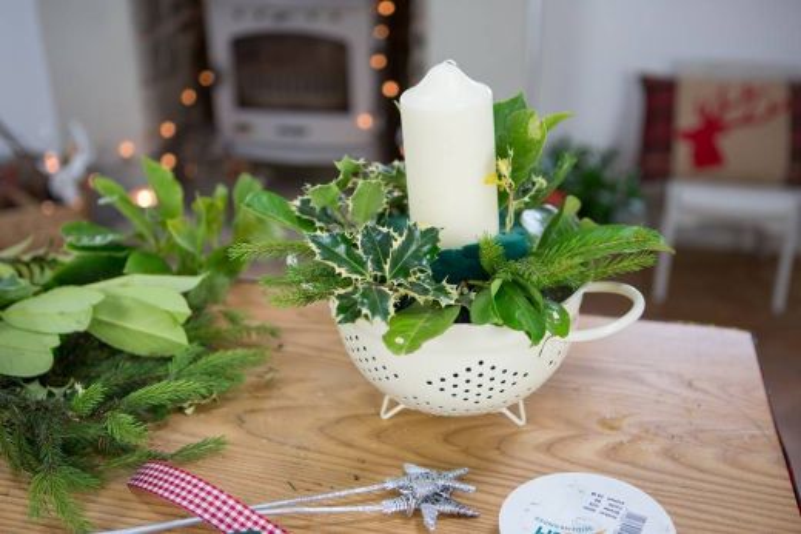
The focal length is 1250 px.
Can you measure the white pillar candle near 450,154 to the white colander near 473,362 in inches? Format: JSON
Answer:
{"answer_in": 6.4}
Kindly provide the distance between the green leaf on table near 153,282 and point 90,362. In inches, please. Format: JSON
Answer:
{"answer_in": 3.5}
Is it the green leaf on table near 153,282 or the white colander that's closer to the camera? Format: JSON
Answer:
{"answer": "white colander"}
